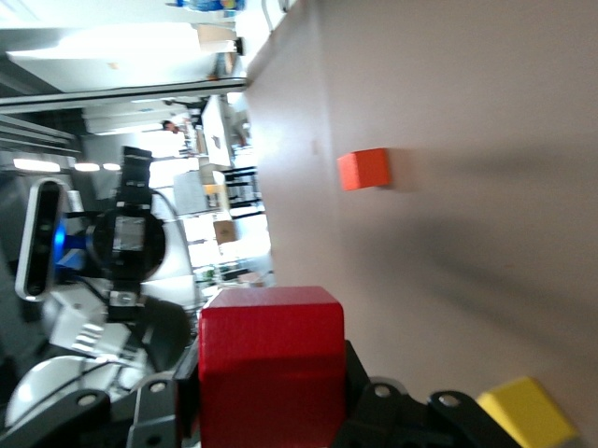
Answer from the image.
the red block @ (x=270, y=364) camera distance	4.9 inches
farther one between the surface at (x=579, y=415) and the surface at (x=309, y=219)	the surface at (x=309, y=219)
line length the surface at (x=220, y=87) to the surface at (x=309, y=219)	25.7 inches
